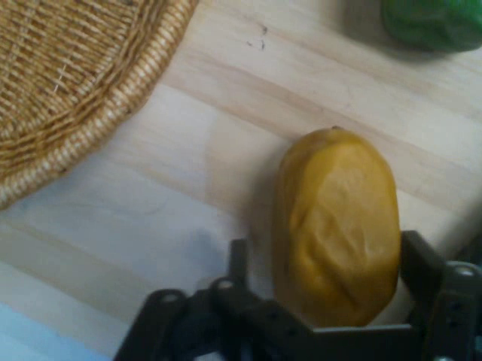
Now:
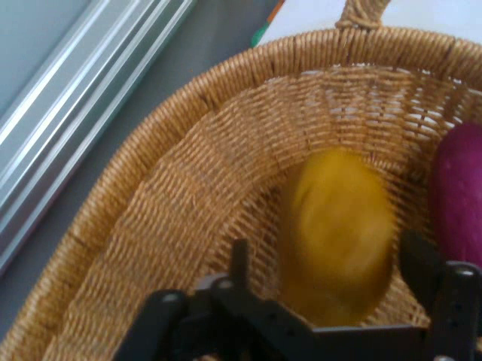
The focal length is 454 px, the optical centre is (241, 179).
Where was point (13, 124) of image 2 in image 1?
out of view
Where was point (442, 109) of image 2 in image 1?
out of view
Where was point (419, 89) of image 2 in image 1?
out of view
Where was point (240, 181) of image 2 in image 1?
out of view
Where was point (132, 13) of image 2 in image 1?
out of view
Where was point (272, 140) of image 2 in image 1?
out of view
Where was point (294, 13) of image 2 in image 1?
out of view
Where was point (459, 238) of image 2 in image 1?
out of view
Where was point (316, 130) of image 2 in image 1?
out of view
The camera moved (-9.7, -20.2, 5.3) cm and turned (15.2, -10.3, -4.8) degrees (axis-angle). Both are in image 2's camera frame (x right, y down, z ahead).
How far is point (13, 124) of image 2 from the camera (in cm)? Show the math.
Same point in image 1: out of view, so can't triangulate
Depth by eye ≈ 31.6 cm
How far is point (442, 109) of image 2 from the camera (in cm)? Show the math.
Same point in image 1: out of view, so can't triangulate
Depth by eye ≈ 25.3 cm
